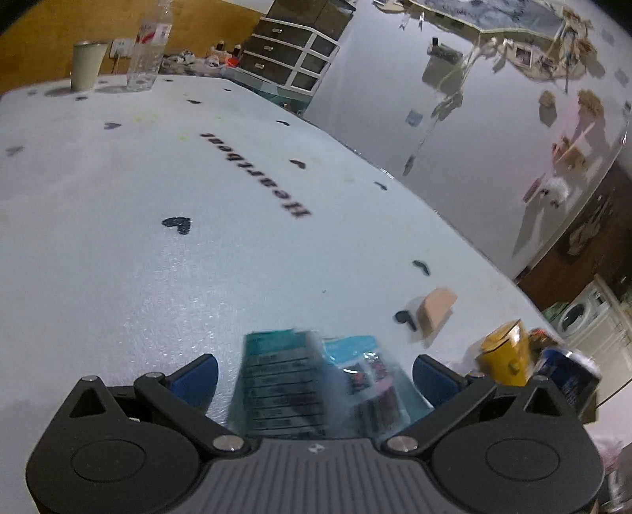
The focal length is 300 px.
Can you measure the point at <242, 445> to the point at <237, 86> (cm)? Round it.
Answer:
approx 94 cm
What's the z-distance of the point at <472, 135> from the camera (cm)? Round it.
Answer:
That's 85 cm.
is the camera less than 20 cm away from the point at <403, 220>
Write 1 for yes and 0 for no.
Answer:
0
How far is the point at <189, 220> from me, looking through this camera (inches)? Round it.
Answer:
9 in or so.
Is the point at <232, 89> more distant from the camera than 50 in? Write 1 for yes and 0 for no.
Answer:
0
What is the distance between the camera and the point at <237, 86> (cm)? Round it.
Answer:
I'd say 71 cm.
